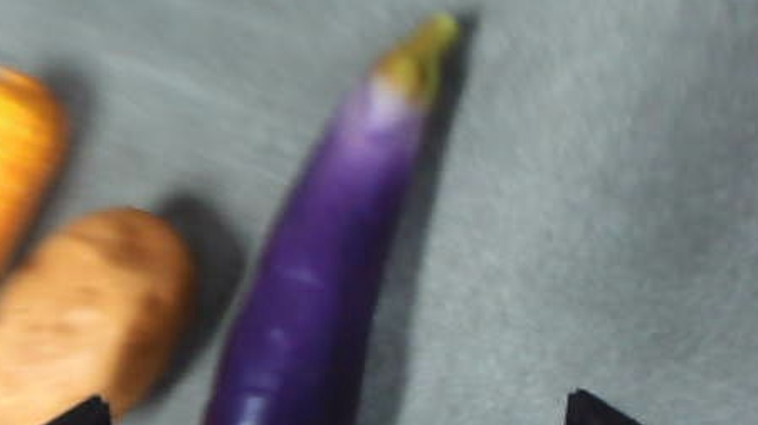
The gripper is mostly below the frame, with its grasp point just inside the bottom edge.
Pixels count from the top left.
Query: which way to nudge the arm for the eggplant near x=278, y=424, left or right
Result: left
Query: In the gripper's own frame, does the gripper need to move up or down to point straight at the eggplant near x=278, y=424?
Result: down
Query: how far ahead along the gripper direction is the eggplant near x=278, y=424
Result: 8.2 centimeters
